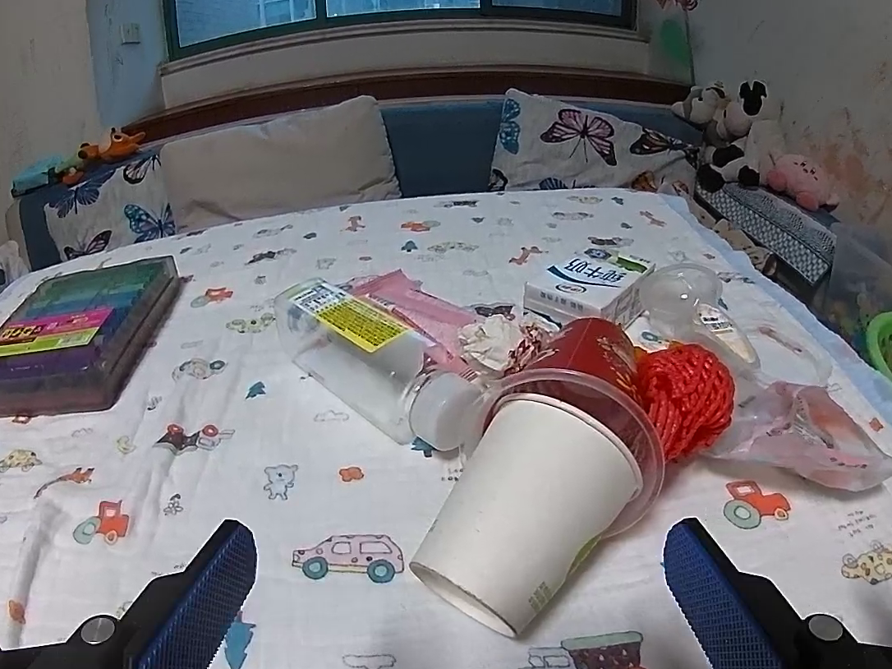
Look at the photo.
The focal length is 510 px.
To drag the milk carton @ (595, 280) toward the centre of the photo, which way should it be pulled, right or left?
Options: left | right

left

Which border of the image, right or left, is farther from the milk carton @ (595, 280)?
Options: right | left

left

